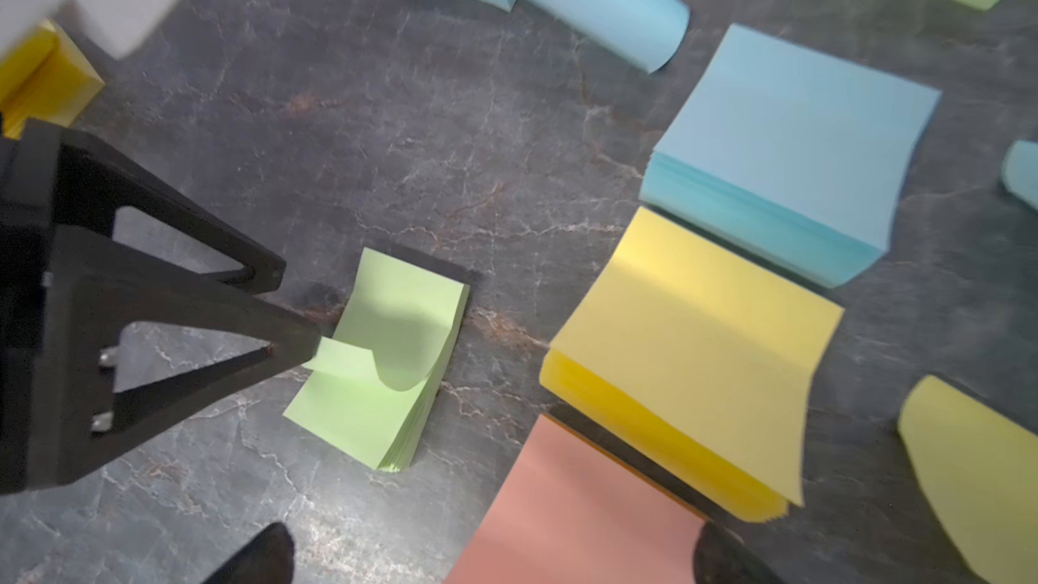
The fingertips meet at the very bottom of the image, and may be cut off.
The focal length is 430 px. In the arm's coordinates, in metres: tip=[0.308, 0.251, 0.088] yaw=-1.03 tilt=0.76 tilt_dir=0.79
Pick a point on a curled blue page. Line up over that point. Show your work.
Curled blue page: pixel (611, 4)
Spot straight below the gripper: (528, 507)
Error right in the picture ≈ 0.040 m
Error up in the picture ≈ 0.204 m
Picture right, in the arm's axes = (cos(yaw), sin(yaw)) = (cos(-1.03), sin(-1.03)) = (0.515, -0.857)
Picture up, in the arm's axes = (-sin(yaw), cos(yaw)) = (0.857, 0.515)
Move = error right * picture right + error up * picture up = 0.040 * (0.515, -0.857) + 0.204 * (0.857, 0.515) = (0.195, 0.071) m
Target = tip + move = (0.308, 0.251) + (0.195, 0.071) = (0.503, 0.322) m
Distance to move = sqrt(0.195^2 + 0.071^2) = 0.208 m
Lined up before moving (within 0.02 m)? 0.208 >= 0.02, so no
